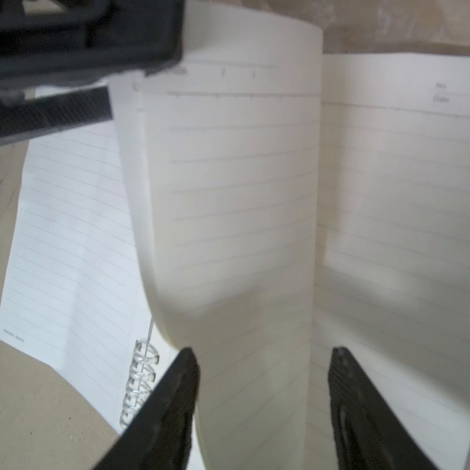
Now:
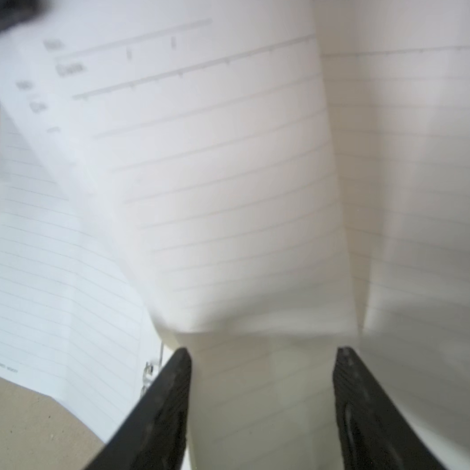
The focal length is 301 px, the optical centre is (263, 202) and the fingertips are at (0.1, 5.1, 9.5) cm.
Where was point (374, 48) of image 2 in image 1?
[339, 101]
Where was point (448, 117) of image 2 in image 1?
[392, 161]
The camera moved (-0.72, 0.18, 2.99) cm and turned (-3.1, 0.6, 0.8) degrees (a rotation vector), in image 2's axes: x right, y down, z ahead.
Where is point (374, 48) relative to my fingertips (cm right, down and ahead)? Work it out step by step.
Same point in image 1: (339, 101)
Lens distortion: small
With the camera's turn undone = (339, 101) rotated by (3.1, -0.6, -0.8) degrees = (336, 82)
Shift in x = 336 − 374 = -38 px
Pixels from centre = 336 − 263 = 73 px
Depth = (focal length × move right − pixels from centre × move ahead) ÷ shift = (301 × (-0.72) − 73 × 2.99) ÷ (-38) = (-216.72 − 218.27) ÷ (-38) = -434.99 ÷ (-38) = 11.4 cm
Right of the camera ≈ 4.2 cm
Down from the camera ≈ -5.4 cm
Offset = (right, down, depth) − fingertips = (4.2, -5.4, 11.4) − (0.1, 5.1, 9.5) = (4.1, -10.5, 1.9) cm
Would closing now pinch that exact spot? no
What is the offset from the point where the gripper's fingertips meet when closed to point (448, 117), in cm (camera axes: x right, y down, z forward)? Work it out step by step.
Same point in image 1: (392, 161)
Lens distortion: small
With the camera's turn undone = (392, 161) rotated by (3.1, -0.6, -0.8) degrees = (389, 143)
Shift in x = 389 − 448 = -59 px
Pixels from centre = 389 − 263 = 126 px
Depth = (focal length × move right − pixels from centre × move ahead) ÷ shift = (301 × (-0.72) − 126 × 2.99) ÷ (-59) = (-216.72 − 376.74) ÷ (-59) = -593.46 ÷ (-59) = 10.1 cm
Right of the camera ≈ 6.2 cm
Down from the camera ≈ -2.7 cm
Offset = (right, down, depth) − fingertips = (6.2, -2.7, 10.1) − (0.1, 5.1, 9.5) = (6.1, -7.8, 0.6) cm
Would closing now pinch that exact spot? no
